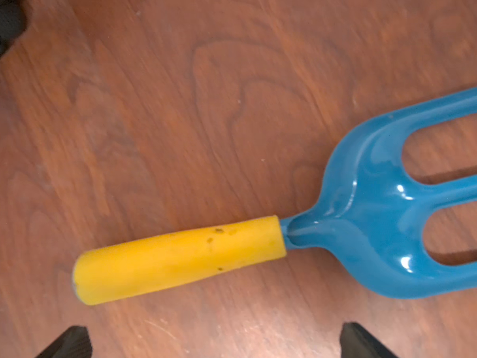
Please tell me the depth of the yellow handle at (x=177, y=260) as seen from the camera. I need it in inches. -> Approx. 4.7 inches
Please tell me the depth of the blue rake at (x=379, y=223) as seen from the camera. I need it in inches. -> Approx. 4.4 inches
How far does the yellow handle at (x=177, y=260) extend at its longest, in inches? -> Approx. 4.0 inches
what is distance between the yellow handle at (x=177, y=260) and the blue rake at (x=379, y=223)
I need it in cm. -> Approx. 8.8 centimetres
